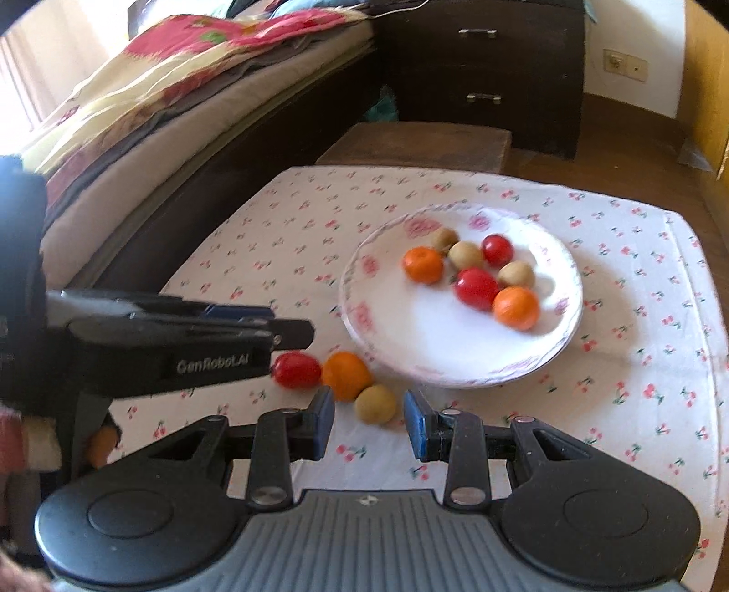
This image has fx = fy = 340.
The distance between the lens and the small brown fruit at x=376, y=404 is 20.8 cm.
Seen from the camera, the surface at x=156, y=248 lies at a depth of 36.8 cm.
The segment joining the small brown fruit at x=376, y=404 and the tomato at x=296, y=370 has a length of 6.4 cm.
